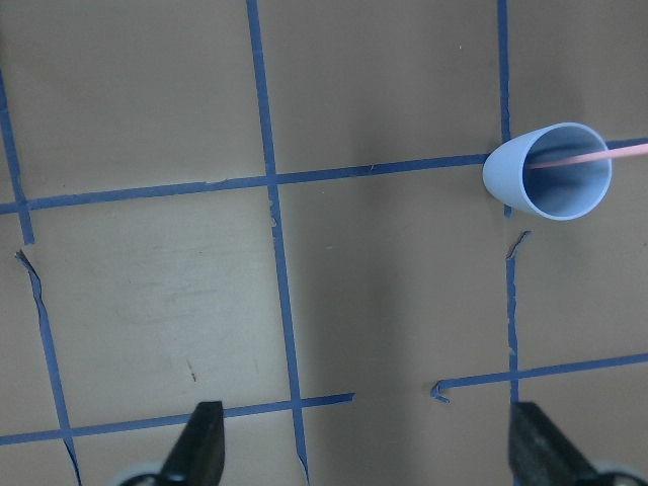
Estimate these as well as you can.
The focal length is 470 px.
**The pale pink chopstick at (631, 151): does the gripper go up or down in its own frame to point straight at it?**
Up

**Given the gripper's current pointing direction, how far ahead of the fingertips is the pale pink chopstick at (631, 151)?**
23.6 cm

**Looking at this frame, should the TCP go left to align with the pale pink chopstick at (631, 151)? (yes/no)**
No

